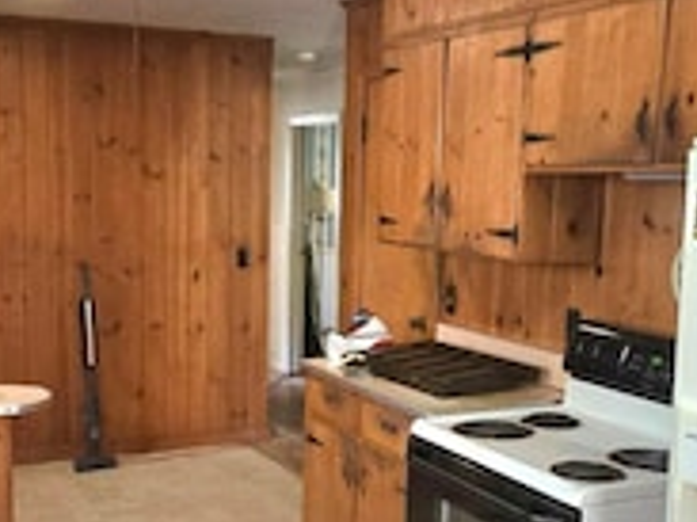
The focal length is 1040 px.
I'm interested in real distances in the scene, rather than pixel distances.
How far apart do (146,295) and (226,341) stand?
0.54m

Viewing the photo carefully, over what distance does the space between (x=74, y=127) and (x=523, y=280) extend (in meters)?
2.85

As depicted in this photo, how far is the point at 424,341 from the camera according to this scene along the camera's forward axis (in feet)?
13.4

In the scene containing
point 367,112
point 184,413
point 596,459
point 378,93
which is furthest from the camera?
point 184,413

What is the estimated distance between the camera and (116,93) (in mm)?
5478

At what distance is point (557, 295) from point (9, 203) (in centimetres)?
310

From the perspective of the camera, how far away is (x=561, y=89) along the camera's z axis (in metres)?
3.03

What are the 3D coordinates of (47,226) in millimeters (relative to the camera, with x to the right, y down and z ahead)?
(-1571, -170, 5366)

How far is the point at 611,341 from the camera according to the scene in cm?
295

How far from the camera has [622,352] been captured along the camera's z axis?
9.51ft

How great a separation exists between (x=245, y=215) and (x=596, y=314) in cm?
300

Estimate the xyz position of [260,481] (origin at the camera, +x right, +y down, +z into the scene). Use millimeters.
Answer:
(-447, 1120, 5152)

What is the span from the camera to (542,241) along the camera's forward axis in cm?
320

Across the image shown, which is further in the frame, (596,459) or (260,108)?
(260,108)

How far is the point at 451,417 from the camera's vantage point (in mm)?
2910

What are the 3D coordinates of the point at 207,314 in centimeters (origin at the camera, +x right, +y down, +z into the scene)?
(-80, 31, 578)

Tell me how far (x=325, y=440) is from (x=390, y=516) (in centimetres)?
47

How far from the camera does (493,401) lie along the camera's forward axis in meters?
3.14

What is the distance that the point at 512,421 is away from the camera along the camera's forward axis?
289 cm

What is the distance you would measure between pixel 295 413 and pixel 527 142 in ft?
12.6

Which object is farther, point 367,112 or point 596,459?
point 367,112

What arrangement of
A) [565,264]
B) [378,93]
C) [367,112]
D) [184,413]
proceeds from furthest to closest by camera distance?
[184,413], [367,112], [378,93], [565,264]

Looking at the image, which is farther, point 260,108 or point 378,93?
point 260,108
